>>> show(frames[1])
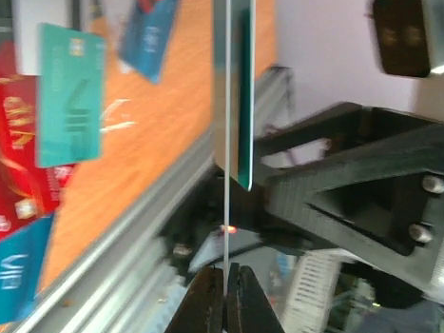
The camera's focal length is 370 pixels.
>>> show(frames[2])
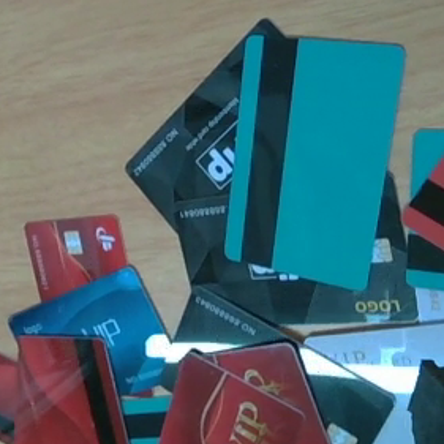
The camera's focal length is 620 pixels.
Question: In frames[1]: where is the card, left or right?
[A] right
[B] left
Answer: B

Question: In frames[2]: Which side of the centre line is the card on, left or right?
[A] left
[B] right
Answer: B

